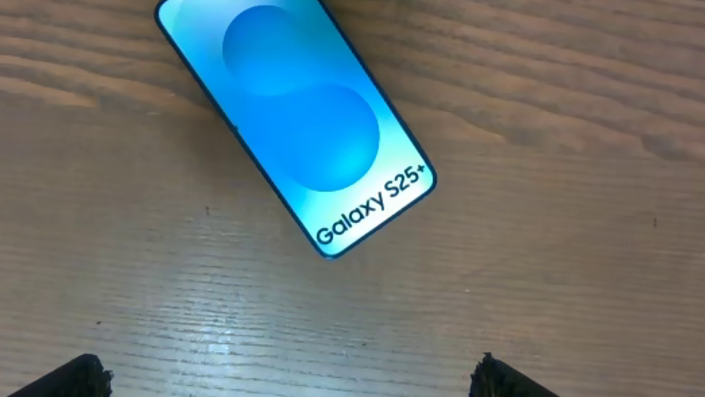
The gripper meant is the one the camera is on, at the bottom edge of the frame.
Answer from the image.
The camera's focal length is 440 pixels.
The approach-axis offset between the TCP and the phone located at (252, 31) is 17 centimeters.
To face the phone head-on, the hand should translate 2 centimeters left and 6 centimeters up.
